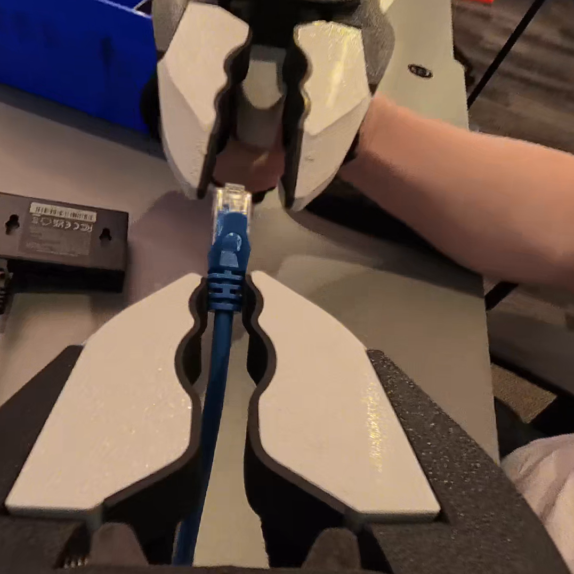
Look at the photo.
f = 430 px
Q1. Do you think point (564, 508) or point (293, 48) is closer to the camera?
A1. point (293, 48)

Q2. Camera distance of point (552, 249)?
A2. 34.7 centimeters

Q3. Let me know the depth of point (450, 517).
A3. 6.6 centimeters

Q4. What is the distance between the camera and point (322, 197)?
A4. 36.8 centimeters

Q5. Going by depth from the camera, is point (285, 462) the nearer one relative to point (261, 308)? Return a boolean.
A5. true

